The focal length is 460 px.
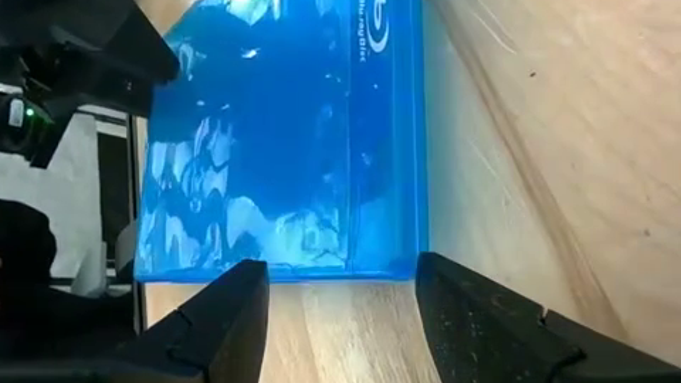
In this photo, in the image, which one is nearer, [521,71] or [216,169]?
[521,71]

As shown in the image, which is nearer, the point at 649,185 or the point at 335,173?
the point at 649,185

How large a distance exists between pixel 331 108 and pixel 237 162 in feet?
0.169

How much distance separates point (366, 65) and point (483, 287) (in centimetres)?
7.8

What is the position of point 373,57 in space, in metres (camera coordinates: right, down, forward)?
(0.010, -0.040, 0.138)

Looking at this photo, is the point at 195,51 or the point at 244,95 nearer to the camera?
the point at 244,95

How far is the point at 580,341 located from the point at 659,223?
0.041 m

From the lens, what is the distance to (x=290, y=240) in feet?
0.498

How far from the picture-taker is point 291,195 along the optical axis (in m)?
0.154

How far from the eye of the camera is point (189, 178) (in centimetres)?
20.2

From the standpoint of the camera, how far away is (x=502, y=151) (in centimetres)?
11.8

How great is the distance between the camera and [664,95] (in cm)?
9.6

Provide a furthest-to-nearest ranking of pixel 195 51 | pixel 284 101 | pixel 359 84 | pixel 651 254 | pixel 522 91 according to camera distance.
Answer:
1. pixel 195 51
2. pixel 284 101
3. pixel 359 84
4. pixel 522 91
5. pixel 651 254

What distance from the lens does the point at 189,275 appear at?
0.191m

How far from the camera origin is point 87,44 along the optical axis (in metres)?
0.193

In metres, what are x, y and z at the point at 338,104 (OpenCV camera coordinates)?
(-0.001, -0.027, 0.146)

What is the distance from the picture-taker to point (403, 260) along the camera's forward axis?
0.399ft

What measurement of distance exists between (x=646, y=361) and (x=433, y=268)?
4.2cm

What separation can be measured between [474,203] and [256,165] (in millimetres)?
83

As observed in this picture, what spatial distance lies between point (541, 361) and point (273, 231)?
10.8 centimetres

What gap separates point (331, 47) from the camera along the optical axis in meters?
0.151

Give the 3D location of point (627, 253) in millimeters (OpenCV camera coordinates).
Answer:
(58, 12, 98)

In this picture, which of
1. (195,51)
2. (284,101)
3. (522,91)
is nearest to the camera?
(522,91)
